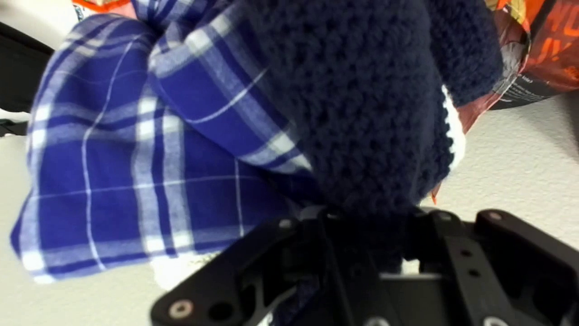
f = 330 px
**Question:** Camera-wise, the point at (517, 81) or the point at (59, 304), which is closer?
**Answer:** point at (517, 81)

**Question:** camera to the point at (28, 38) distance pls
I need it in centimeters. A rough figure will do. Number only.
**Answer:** 53

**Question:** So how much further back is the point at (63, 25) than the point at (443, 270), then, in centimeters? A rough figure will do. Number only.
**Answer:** 44

